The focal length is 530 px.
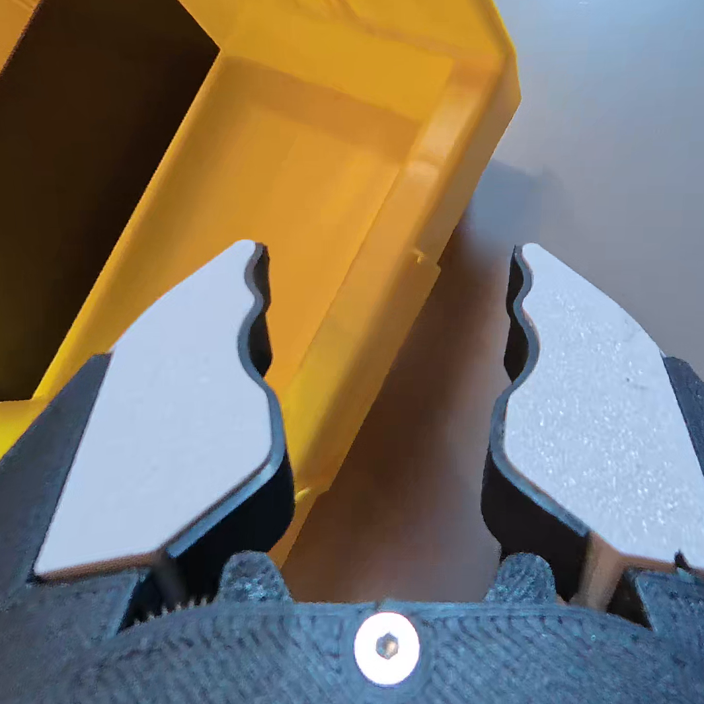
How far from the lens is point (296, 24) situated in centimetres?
17.7

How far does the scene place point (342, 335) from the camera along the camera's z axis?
0.148 meters

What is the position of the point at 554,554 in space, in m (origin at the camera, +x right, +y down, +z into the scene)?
(0.026, 0.025, 0.070)

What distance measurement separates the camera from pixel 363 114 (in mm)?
208

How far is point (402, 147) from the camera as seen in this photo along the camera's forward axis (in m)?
0.199

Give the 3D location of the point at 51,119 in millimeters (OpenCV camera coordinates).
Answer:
(-111, -88, 197)

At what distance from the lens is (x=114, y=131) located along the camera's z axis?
219 millimetres

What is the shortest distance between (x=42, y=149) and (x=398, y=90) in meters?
0.135

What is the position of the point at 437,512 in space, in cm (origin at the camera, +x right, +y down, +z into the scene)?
(3.0, 5.3, 18.8)

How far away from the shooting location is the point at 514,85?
0.144m

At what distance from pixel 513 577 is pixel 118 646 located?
4.0 cm

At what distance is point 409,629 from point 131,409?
0.051 m

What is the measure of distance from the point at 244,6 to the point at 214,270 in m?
0.132

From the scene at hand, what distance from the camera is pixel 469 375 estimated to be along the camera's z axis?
0.613 ft

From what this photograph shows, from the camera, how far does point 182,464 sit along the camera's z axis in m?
0.076

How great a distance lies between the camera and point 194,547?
0.226 feet
